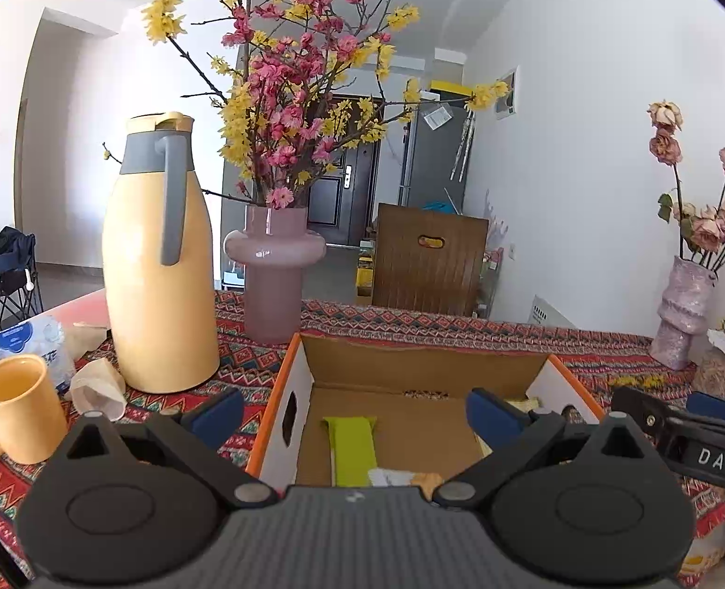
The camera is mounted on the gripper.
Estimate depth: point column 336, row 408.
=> 14.8 inches
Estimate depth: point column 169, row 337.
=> 13.1 inches
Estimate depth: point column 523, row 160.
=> 68.9 inches
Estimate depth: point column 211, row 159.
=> 93.2 inches
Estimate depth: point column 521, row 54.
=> 65.6 inches
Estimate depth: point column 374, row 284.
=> 48.2 inches
